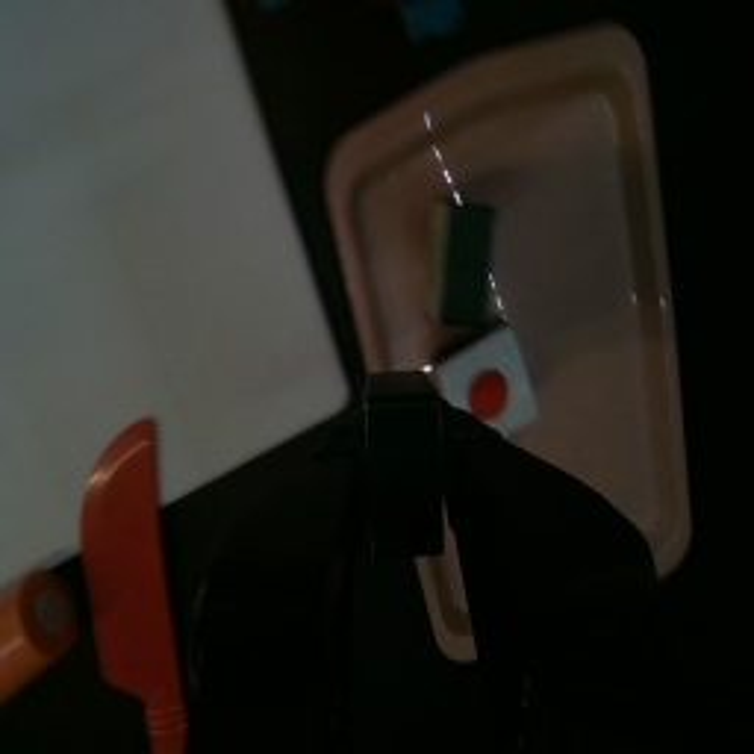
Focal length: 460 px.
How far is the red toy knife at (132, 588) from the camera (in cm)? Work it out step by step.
Physical span ≈ 3.8 cm
Edges: (89, 593), (165, 585)
Apparent span = √((165 - 89)² + (593 - 585)²) = 76 px
Distance from the camera = focal length × physical span / apparent span = 460 × 3.8 / 76 = 23.0 cm
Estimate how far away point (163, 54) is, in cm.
19.1
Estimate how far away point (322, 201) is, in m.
0.208
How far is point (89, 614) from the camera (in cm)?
23.4
